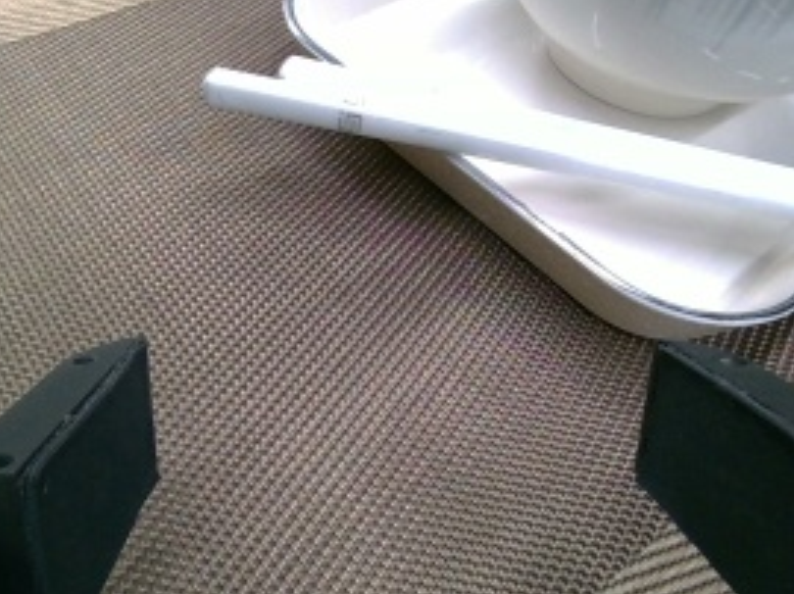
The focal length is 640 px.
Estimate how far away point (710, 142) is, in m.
0.183
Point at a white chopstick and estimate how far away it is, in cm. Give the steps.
Position in the image: (495, 130)
Edges: (582, 173), (591, 124)
Size in the image = √((591 - 582)² + (173 - 124)²) = 50 px
True size ≈ 1.1 cm
Depth = focal length × true size / size in the image = 640 × 1.1 / 50 = 14.1 cm
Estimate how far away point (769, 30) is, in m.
0.127
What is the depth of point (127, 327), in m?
0.135
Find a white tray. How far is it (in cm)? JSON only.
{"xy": [686, 272], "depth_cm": 15.7}
